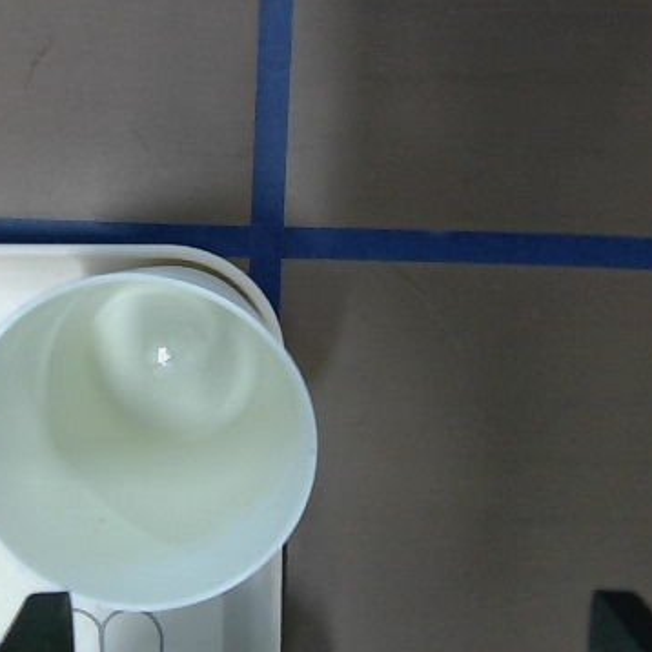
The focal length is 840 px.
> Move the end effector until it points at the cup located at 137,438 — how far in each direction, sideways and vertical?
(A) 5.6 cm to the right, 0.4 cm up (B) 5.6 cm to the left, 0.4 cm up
(B)
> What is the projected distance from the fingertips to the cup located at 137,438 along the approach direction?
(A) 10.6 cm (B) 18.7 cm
(A)
